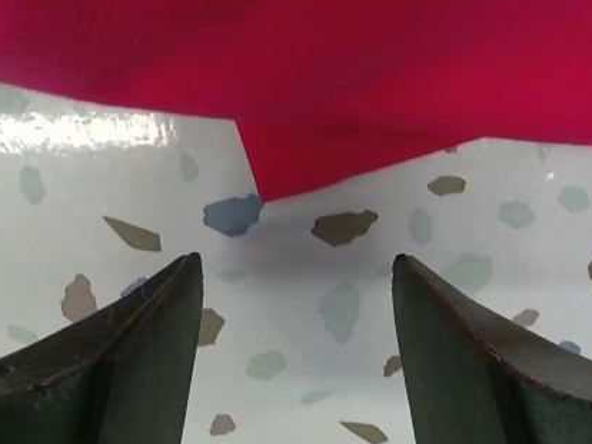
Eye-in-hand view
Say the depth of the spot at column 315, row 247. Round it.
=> 7 in
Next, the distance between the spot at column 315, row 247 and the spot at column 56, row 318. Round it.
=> 3 in
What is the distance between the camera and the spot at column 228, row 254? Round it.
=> 7 in
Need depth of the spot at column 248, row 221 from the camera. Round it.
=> 6 in
